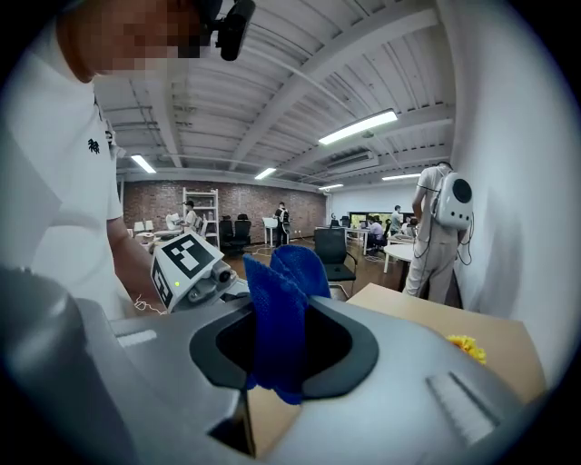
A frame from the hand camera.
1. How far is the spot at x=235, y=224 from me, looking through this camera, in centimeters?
Depth: 366.6 centimeters.
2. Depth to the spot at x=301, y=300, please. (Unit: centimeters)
I'd estimate 8.4 centimeters.
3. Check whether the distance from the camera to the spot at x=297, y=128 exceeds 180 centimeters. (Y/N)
Y.
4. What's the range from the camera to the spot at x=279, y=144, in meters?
About 2.998 meters.
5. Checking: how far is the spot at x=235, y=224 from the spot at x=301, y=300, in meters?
Roughly 3.897 meters.
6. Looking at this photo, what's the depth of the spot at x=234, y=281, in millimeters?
Somewhere near 183 millimeters.
